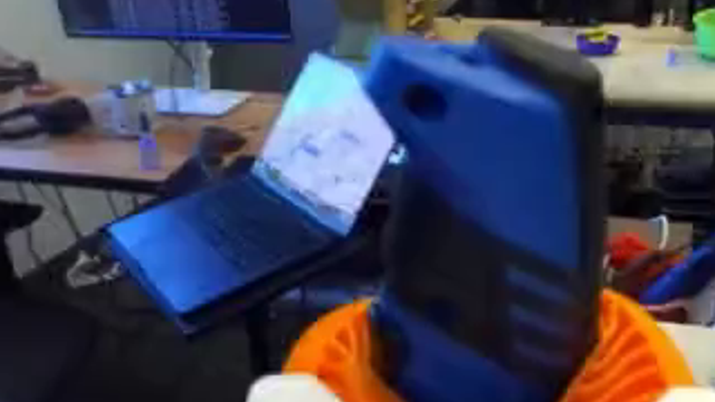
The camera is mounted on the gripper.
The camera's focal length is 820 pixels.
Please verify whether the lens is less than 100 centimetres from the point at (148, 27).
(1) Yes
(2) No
2
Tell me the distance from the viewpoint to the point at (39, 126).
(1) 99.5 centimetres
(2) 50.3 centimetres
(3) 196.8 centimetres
3
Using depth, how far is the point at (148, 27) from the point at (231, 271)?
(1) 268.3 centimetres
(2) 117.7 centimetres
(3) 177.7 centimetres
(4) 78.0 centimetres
2
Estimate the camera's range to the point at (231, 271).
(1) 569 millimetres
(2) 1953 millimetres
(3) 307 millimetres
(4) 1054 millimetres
4
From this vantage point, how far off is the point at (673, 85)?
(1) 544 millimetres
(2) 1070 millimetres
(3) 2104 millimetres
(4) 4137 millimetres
3
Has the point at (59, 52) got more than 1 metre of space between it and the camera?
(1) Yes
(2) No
1
